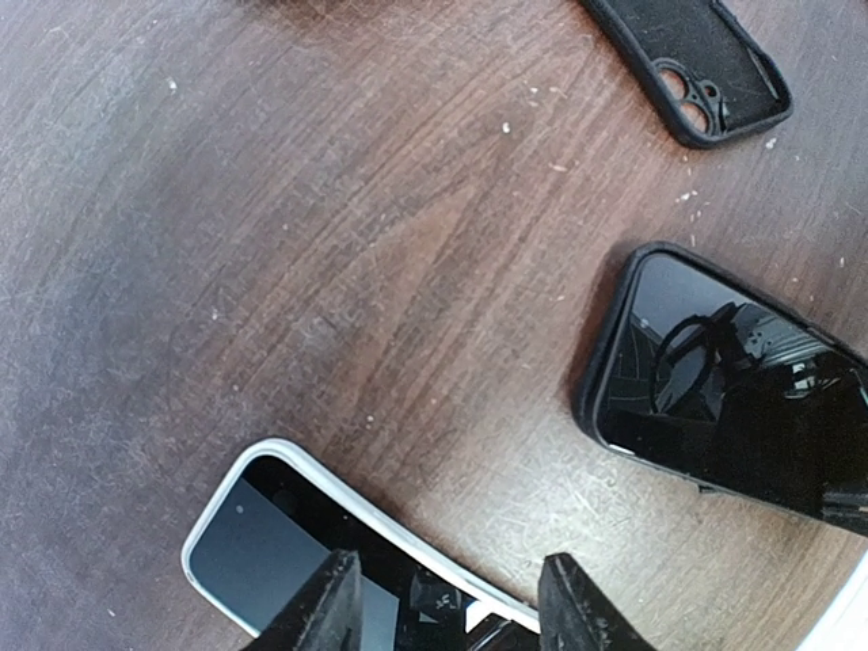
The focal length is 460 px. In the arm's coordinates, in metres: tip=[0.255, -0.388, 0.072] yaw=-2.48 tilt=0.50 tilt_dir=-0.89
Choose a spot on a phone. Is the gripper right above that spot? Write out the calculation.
Phone: at (709, 385)
Where the gripper would land: (452, 503)
Gap right in the image ~ 0.094 m
Gap up in the image ~ 0.041 m
Image right, in the arm's axes = (cos(yaw), sin(yaw)) = (cos(-2.48), sin(-2.48)) = (-0.789, -0.614)
Image up, in the arm's axes = (-sin(yaw), cos(yaw)) = (0.614, -0.789)
Move = gap right * image right + gap up * image up = 0.094 * (-0.789, -0.614) + 0.041 * (0.614, -0.789) = (-0.049, -0.090) m
New position = tip + move = (0.255, -0.388) + (-0.049, -0.090) = (0.206, -0.478) m
Distance to move = sqrt((-0.049)**2 + (-0.090)**2) = 0.102 m
Lined up (within 0.02 m)? 0.102 >= 0.02, so no
